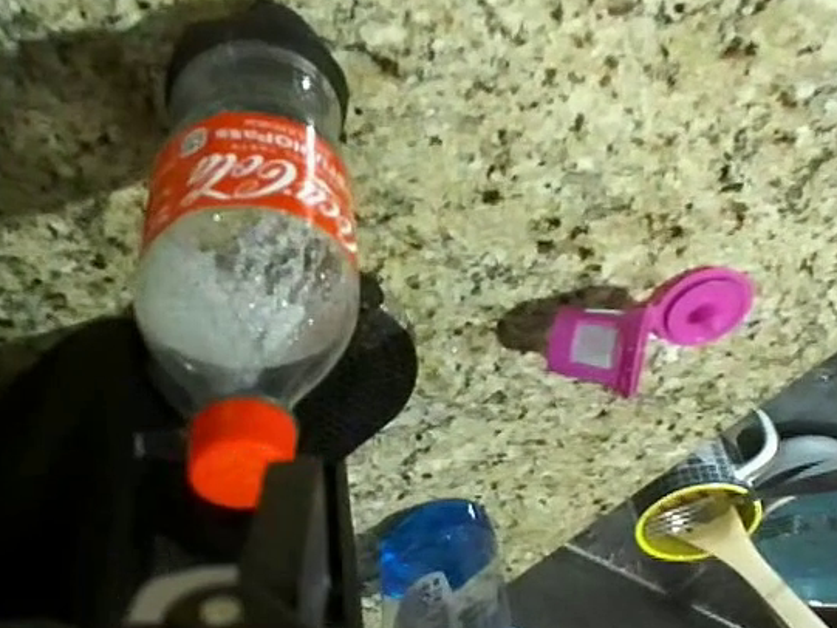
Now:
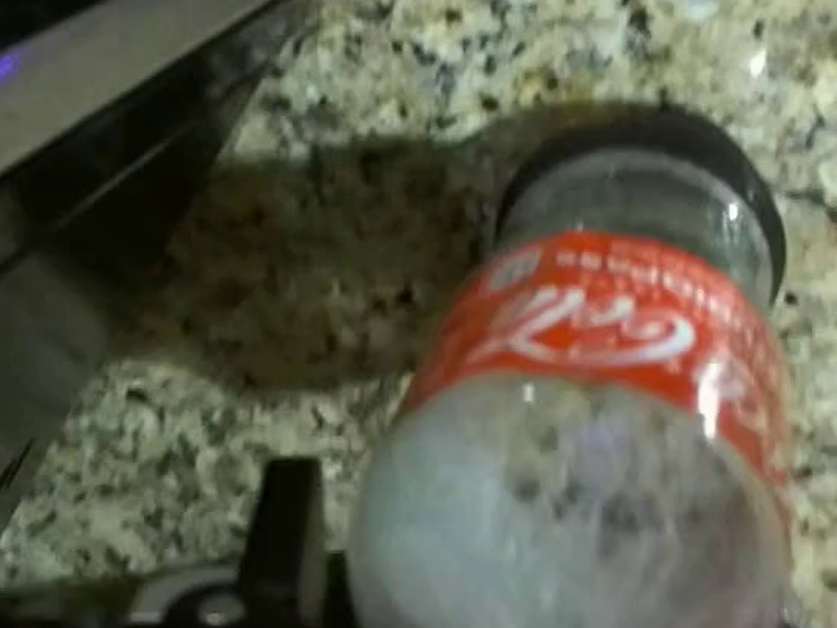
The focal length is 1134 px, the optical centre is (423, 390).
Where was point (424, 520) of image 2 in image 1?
[180, 289]
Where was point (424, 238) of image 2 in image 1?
[112, 97]
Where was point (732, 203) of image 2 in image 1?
[307, 68]
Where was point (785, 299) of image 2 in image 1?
[354, 112]
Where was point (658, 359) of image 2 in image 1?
[279, 189]
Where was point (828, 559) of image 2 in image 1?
[409, 270]
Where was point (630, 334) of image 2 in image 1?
[263, 177]
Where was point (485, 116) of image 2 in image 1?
[141, 13]
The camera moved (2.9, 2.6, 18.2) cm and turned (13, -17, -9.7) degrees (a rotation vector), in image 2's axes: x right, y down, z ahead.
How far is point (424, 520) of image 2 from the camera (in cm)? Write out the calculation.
Same point in image 1: (180, 289)
Lens distortion: small
Without the rotation = (180, 289) rotated by (-13, 17, 9.7) degrees = (518, 537)
Parallax in x = 518 − 424 = 94 px
Pixels from centre = 518 − 423 = 95 px
Depth = (focal length × move right − pixels from centre × move ahead) / parallax = (1134 × 2.9 − 95 × 18.2) / 94 = (3288.6 − 1729) / 94 = 1559.6 / 94 = 16.6 cm
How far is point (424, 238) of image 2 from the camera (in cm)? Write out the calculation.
Same point in image 1: (112, 97)
Lens distortion: small
Without the rotation = (112, 97) rotated by (-13, 17, 9.7) degrees = (489, 349)
Parallax in y = 349 − 238 = 111 px
Pixels from centre = 349 − 390 = -41 px
Depth = (focal length × move down − pixels from centre × move ahead) / parallax = (1134 × 2.6 − (-41) × 18.2) / 111 = (2948.4 − (-746.2)) / 111 = 3694.6 / 111 = 33.3 cm
